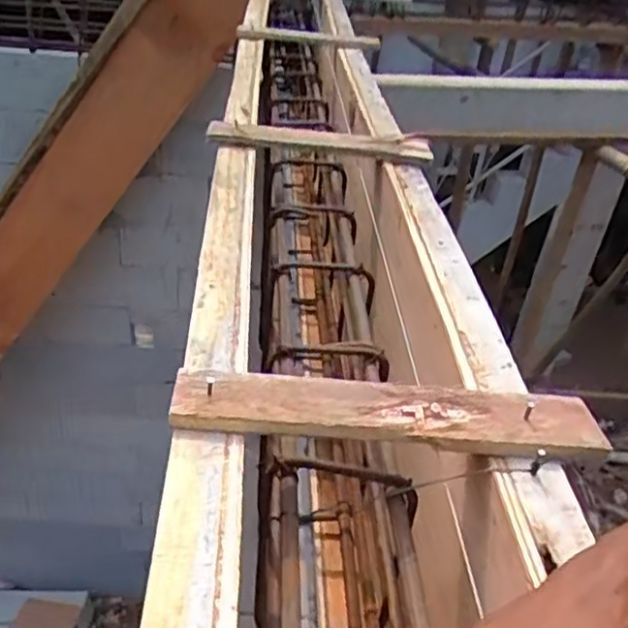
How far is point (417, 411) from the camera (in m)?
0.468
